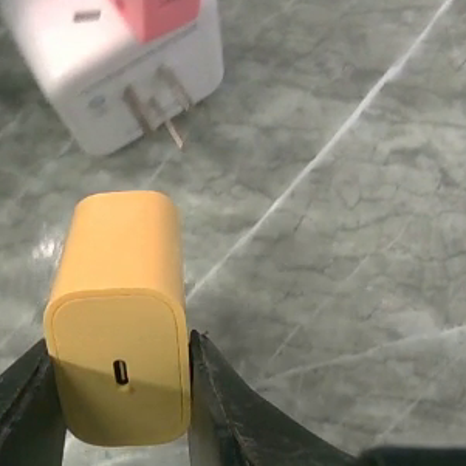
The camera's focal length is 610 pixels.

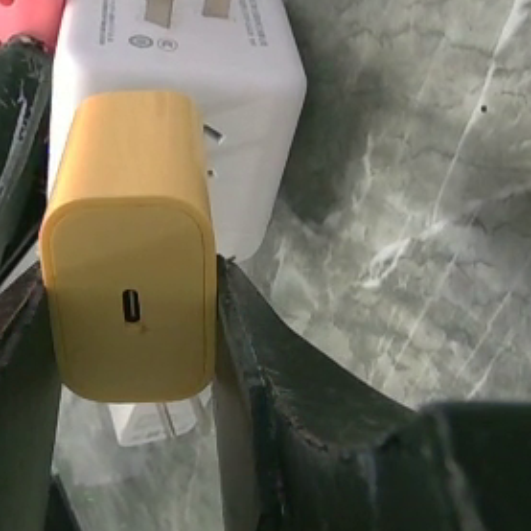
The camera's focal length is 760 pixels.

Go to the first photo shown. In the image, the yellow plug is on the left.
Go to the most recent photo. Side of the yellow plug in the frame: left.
